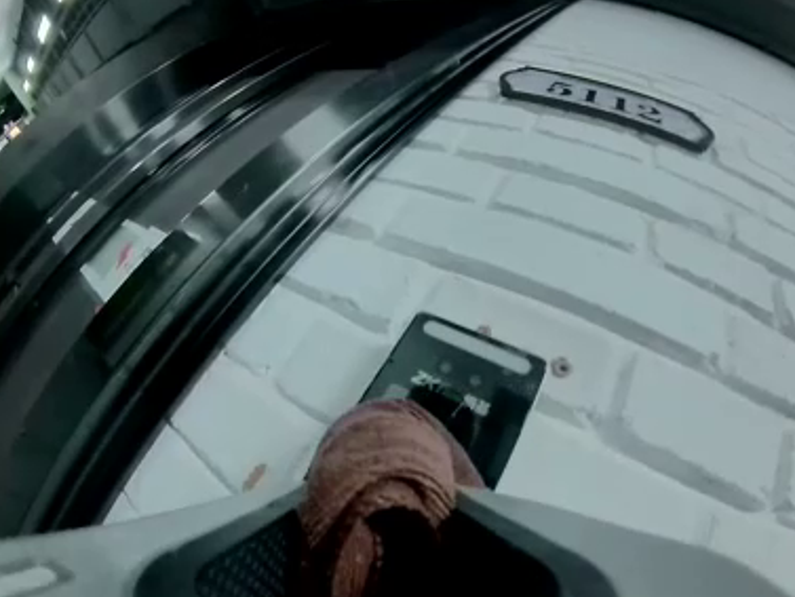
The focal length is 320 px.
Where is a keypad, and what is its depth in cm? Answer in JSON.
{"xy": [479, 372], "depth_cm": 14.4}
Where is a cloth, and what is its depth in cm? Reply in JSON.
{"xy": [374, 492], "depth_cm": 7.5}
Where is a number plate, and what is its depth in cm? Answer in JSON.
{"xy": [606, 106], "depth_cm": 27.9}
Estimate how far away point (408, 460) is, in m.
0.080
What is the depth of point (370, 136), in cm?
26.8
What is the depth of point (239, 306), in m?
0.213
